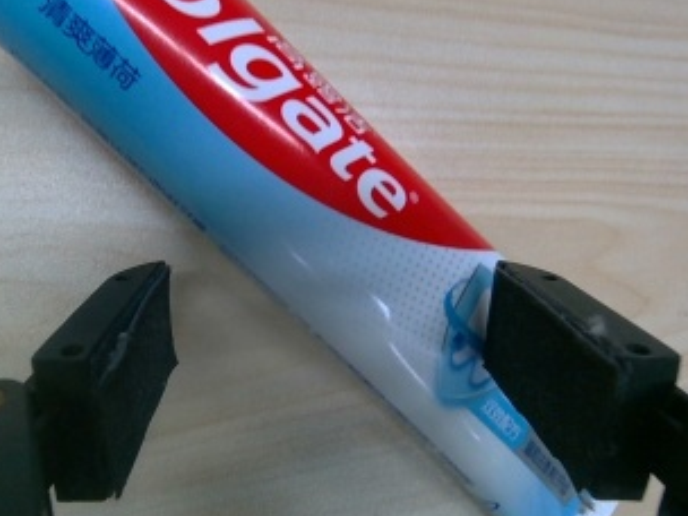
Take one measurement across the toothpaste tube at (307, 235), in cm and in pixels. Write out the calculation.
Real size ≈ 3.8 cm
Endpoints: (262, 283), (391, 149)
Size in the image = sqrt((391 - 262)^2 + (283 - 149)^2) = 186 px
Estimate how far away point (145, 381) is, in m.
0.08
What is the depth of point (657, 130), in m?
0.15
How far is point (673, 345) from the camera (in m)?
0.15
